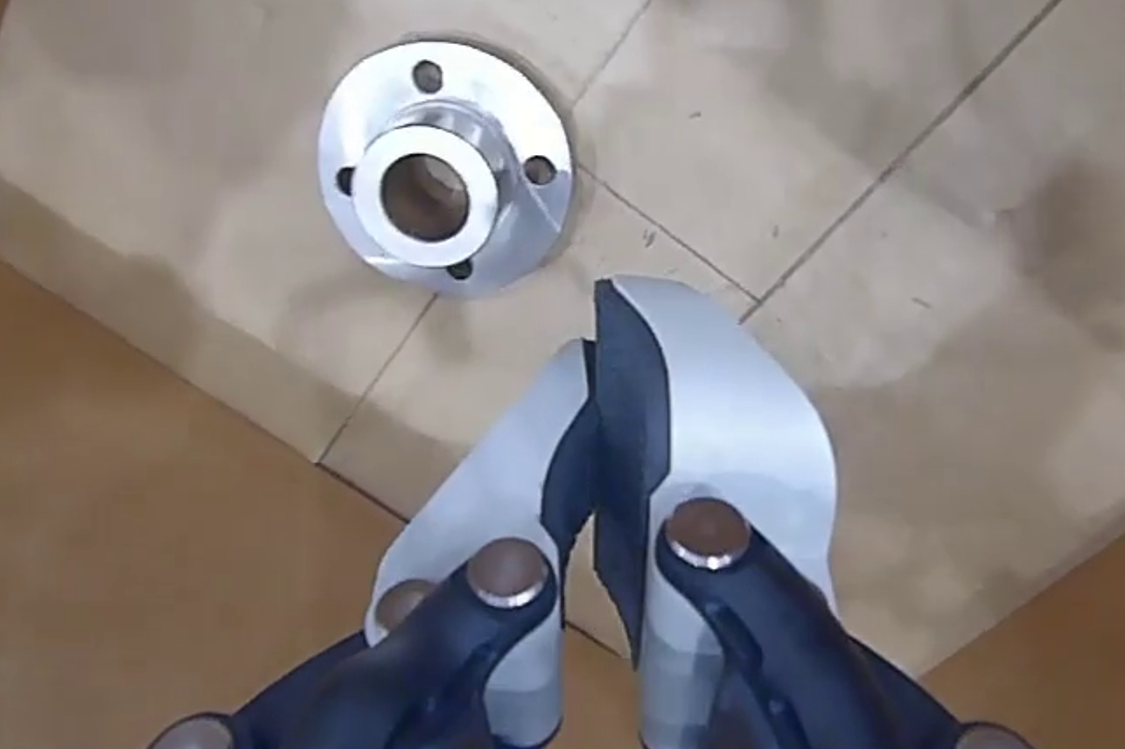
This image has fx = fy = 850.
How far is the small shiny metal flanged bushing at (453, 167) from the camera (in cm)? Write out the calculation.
Actual size ≈ 5.9 cm
Opposite edges: (318, 167), (572, 167)
Apparent size = 572 − 318 = 254 px
Distance from the camera = focal length × actual size / apparent size = 850 × 5.9 / 254 = 19.7 cm
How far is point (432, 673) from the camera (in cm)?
7.7
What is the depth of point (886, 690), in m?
0.08
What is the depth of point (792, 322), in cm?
20.0
